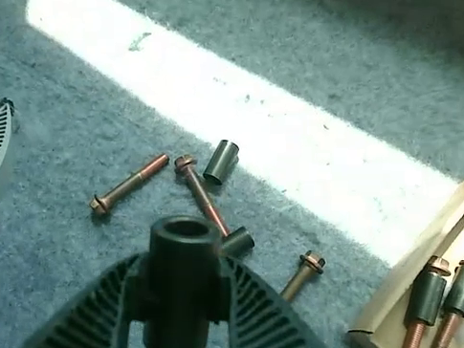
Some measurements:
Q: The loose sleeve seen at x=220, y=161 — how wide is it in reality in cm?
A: 1.9 centimeters
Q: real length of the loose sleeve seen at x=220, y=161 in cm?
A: 3.7 centimeters
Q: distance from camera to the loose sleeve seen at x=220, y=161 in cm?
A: 34.6 centimeters
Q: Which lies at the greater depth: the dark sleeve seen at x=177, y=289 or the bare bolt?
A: The bare bolt
